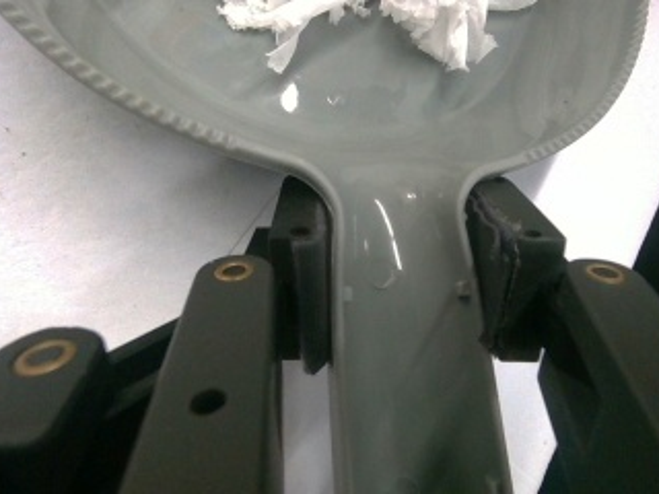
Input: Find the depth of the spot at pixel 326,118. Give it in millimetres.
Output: around 115 millimetres
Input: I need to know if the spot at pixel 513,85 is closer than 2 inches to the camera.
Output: no
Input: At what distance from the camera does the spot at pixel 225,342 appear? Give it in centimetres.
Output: around 6.3 centimetres
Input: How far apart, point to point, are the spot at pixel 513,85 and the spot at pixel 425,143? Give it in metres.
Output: around 0.036 metres
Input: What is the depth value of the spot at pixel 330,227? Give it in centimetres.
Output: around 9.0 centimetres
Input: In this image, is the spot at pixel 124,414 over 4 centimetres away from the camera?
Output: yes
